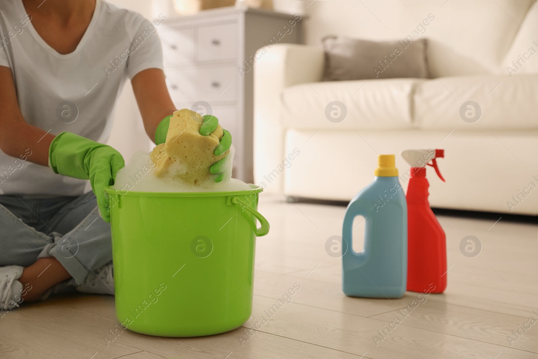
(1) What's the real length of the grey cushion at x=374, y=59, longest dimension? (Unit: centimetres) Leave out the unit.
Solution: 41.3
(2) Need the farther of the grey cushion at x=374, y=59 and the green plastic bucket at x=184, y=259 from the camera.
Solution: grey cushion
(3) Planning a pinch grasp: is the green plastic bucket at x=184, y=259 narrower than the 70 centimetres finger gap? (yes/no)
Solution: yes
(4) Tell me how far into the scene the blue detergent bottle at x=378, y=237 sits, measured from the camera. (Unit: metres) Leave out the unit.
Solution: 1.729
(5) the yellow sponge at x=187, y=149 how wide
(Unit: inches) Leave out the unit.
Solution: 4.5
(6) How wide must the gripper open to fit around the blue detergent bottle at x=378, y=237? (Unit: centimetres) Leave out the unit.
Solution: 13.0
